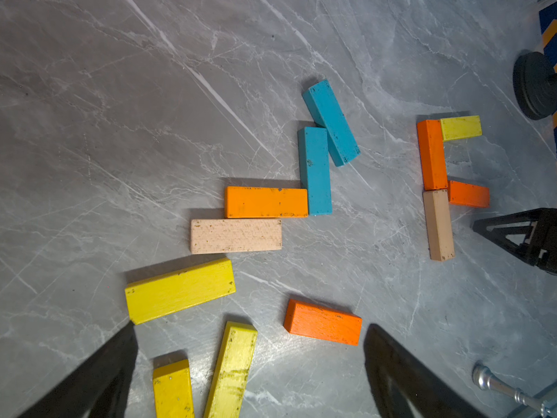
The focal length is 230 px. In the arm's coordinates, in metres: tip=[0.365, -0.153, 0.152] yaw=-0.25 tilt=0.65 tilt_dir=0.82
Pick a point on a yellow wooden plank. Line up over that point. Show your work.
Yellow wooden plank: pixel (173, 392)
Spot straight below the gripper: (207, 279)
Error right in the picture ≈ -0.026 m
Error up in the picture ≈ -0.084 m
Picture right, in the arm's axes = (cos(yaw), sin(yaw)) = (cos(-0.25), sin(-0.25)) = (0.969, -0.247)
Picture up, in the arm's axes = (-sin(yaw), cos(yaw)) = (0.247, 0.969)
Move = error right × picture right + error up × picture up = -0.026 × (0.969, -0.247) + (-0.084) × (0.247, 0.969) = (-0.046, -0.075) m
Goal = tip + move = (0.365, -0.153) + (-0.046, -0.075) = (0.319, -0.228) m
Length of the move = √((-0.046)² + (-0.075)²) = 0.088 m
Lined up before the move (within 0.02 m)? 0.088 ≥ 0.02, so no
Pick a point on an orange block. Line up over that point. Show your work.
Orange block: pixel (314, 321)
Spot straight below the gripper: (207, 279)
Error right in the picture ≈ 0.110 m
Error up in the picture ≈ -0.048 m
Picture right, in the arm's axes = (cos(yaw), sin(yaw)) = (cos(-0.25), sin(-0.25)) = (0.969, -0.247)
Picture up, in the arm's axes = (-sin(yaw), cos(yaw)) = (0.247, 0.969)
Move = error right × picture right + error up × picture up = 0.110 × (0.969, -0.247) + (-0.048) × (0.247, 0.969) = (0.095, -0.074) m
Goal = tip + move = (0.365, -0.153) + (0.095, -0.074) = (0.460, -0.227) m
Length of the move = √(0.095² + (-0.074)²) = 0.120 m
Lined up before the move (within 0.02 m)? 0.120 ≥ 0.02, so no
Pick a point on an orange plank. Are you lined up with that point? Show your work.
Orange plank: pixel (430, 137)
Spot straight below the gripper: (207, 279)
Error right in the picture ≈ 0.299 m
Error up in the picture ≈ 0.155 m
Picture right, in the arm's axes = (cos(yaw), sin(yaw)) = (cos(-0.25), sin(-0.25)) = (0.969, -0.247)
Picture up, in the arm's axes = (-sin(yaw), cos(yaw)) = (0.247, 0.969)
Move = error right × picture right + error up × picture up = 0.299 × (0.969, -0.247) + 0.155 × (0.247, 0.969) = (0.328, 0.076) m
Goal = tip + move = (0.365, -0.153) + (0.328, 0.076) = (0.693, -0.077) m
Length of the move = √(0.328² + 0.076²) = 0.337 m
Lined up (within 0.02 m)? 0.337 ≥ 0.02, so no
